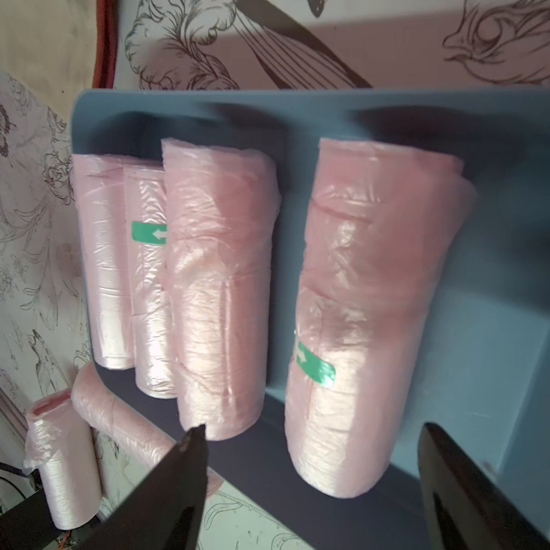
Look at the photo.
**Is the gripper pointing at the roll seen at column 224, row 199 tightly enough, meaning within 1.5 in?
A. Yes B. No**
B

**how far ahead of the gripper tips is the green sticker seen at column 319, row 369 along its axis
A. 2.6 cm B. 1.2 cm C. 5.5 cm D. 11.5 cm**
A

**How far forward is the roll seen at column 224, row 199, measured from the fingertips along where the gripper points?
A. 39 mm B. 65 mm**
B

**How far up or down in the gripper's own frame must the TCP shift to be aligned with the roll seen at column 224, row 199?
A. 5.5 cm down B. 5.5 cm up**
B

